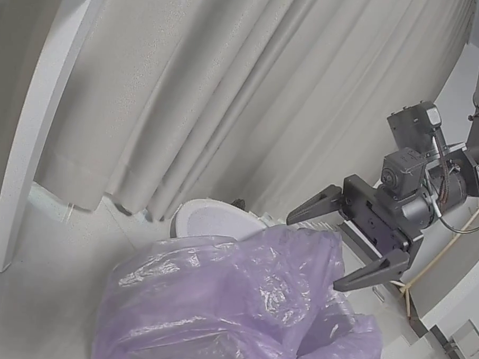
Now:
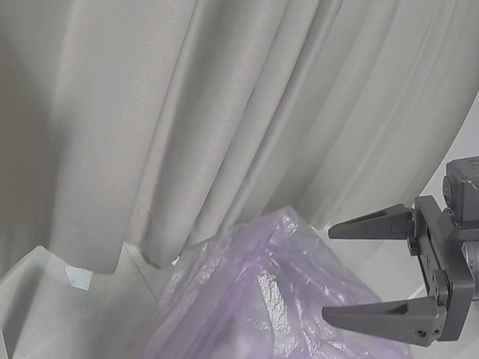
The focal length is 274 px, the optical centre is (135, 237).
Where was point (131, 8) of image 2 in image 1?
[151, 5]
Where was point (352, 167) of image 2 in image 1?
[290, 164]
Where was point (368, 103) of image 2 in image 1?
[309, 112]
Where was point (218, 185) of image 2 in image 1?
[186, 149]
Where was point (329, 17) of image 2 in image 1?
[284, 37]
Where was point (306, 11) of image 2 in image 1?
[268, 31]
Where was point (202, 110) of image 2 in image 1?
[183, 88]
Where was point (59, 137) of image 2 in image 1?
[75, 87]
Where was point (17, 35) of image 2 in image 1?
hidden
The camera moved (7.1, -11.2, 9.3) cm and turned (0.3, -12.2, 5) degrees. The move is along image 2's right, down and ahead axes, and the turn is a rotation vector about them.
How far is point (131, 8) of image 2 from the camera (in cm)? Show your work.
Match in image 1: (151, 5)
Lens distortion: too large to triangulate
Depth ≈ 24.1 cm
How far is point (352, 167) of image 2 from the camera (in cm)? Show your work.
Match in image 1: (290, 164)
Lens distortion: too large to triangulate
Depth ≈ 70.9 cm
